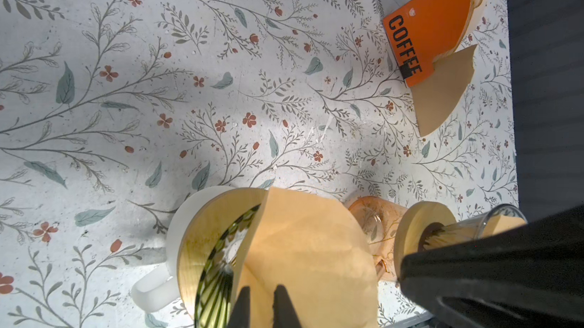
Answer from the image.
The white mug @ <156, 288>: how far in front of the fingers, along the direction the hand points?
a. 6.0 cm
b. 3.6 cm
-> a
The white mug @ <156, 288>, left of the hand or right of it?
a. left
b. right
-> a
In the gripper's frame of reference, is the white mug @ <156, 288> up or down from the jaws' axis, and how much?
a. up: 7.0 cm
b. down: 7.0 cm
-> b
